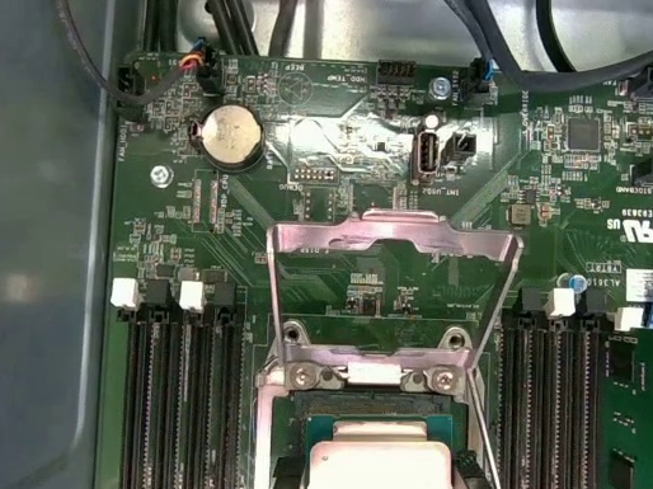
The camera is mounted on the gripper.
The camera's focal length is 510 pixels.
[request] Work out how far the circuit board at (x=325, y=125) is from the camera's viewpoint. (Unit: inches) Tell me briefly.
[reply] From where the picture was taken, the circuit board at (x=325, y=125) is about 7.0 in away.
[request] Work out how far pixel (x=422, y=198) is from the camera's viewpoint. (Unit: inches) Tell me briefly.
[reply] From where the picture was taken, pixel (x=422, y=198) is about 6.8 in away.
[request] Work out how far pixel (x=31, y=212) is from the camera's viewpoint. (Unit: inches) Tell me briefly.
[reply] From where the picture was taken, pixel (x=31, y=212) is about 5.3 in away.
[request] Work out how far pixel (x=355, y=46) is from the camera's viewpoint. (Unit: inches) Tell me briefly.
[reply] From where the picture was taken, pixel (x=355, y=46) is about 7.6 in away.
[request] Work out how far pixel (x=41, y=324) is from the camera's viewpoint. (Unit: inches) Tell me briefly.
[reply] From where the picture was taken, pixel (x=41, y=324) is about 5.5 in away.
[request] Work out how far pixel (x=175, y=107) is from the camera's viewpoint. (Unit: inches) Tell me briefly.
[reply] From where the picture was taken, pixel (x=175, y=107) is about 7.0 in away.
